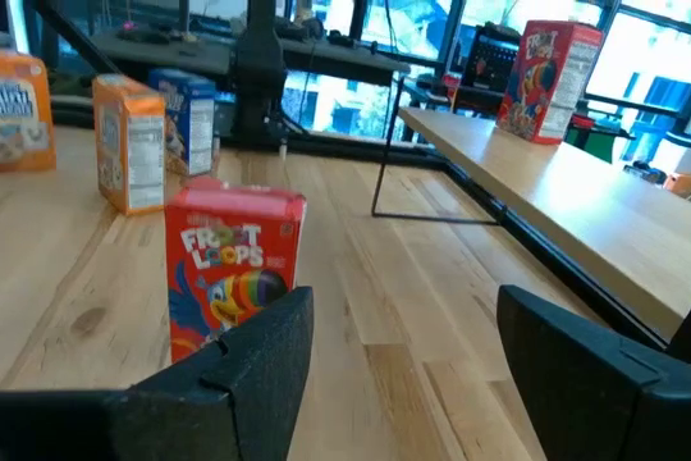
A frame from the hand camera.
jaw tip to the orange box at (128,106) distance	38.7 cm.
